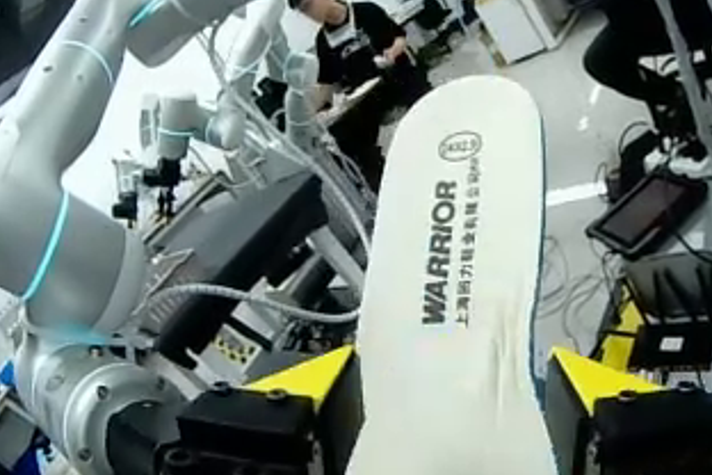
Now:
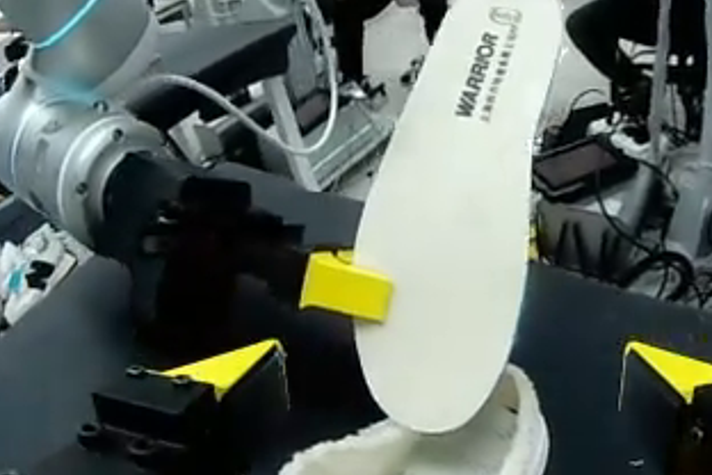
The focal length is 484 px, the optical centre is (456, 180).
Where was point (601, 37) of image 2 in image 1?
[620, 66]
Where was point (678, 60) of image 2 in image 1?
[704, 54]
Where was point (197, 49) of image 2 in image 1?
[238, 224]
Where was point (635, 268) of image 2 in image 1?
out of view
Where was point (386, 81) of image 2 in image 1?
hidden
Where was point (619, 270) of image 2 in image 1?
out of view
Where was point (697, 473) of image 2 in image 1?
on the gripper
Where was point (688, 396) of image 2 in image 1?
on the gripper
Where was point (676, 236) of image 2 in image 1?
out of view
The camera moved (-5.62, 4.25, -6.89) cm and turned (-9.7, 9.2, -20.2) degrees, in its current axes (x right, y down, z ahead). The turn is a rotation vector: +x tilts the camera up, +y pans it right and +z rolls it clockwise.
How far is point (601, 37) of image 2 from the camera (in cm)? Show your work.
In image 1: (620, 66)
Lens distortion: too large to triangulate
Depth ~ 167.7 cm
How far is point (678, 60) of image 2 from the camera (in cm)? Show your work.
In image 1: (704, 54)
Lens distortion: too large to triangulate
Depth ~ 193.5 cm
